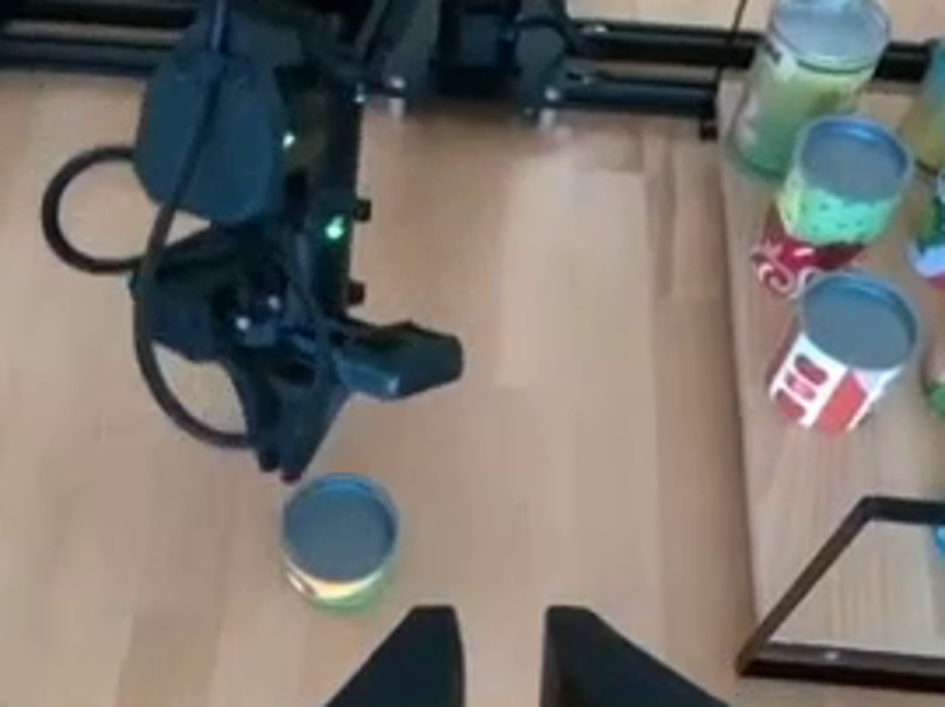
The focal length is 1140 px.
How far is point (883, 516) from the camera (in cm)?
44.3
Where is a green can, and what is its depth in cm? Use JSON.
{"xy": [817, 54], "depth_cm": 63.2}
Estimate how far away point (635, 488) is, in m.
0.652
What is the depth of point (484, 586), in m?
0.621
